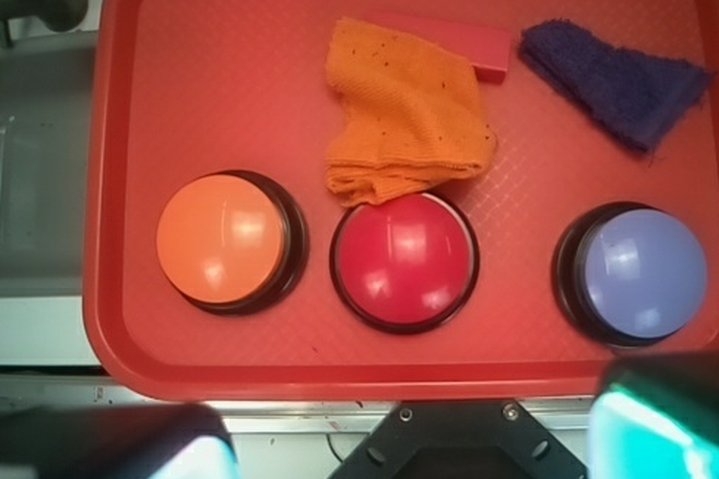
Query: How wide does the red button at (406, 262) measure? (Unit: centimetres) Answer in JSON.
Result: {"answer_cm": 8.0}
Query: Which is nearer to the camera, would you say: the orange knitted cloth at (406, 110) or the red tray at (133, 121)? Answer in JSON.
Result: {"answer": "orange knitted cloth"}
